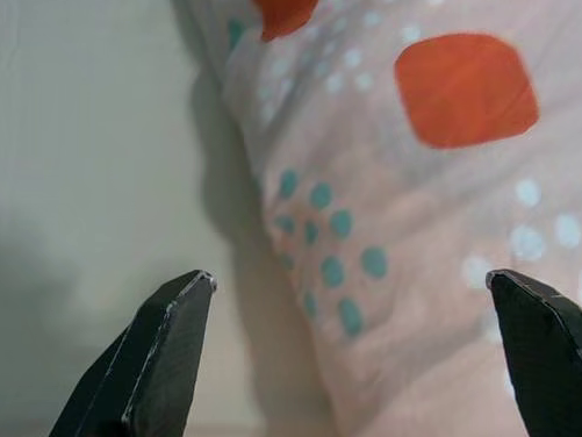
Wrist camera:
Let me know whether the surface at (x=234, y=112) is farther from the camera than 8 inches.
Yes.
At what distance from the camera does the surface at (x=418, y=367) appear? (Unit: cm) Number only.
19.0
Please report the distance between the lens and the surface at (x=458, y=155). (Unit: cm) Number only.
19.8
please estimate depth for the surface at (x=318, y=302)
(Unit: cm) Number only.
22.9
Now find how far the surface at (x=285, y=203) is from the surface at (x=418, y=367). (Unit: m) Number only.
0.103
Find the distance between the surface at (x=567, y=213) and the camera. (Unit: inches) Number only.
7.3
